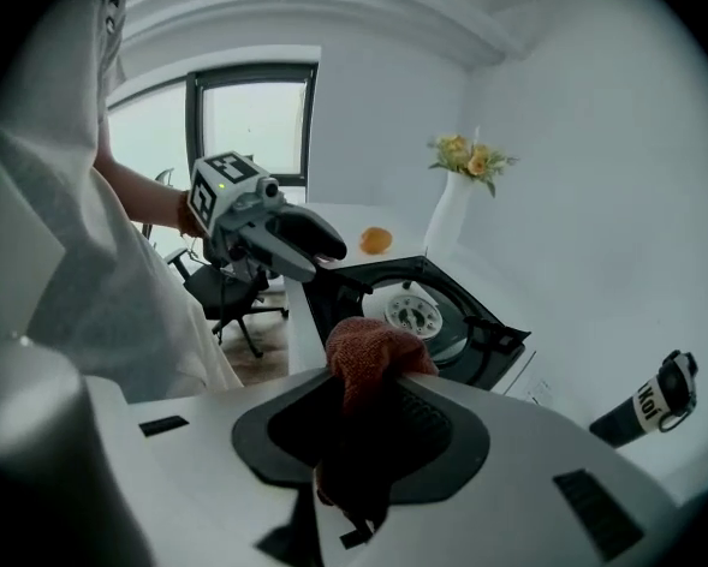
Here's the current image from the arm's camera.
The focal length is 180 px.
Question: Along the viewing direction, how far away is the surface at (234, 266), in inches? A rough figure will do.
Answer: The camera is 8 inches from the surface at (234, 266).

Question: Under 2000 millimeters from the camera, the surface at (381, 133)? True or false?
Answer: true

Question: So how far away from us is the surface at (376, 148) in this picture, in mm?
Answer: Depth: 1025 millimeters.

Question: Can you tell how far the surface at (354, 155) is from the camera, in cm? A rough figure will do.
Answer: Depth: 104 centimeters.

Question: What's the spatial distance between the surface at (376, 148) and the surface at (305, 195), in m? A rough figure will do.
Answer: My estimate is 0.62 meters.

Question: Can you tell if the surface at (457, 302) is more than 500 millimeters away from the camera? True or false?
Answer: false

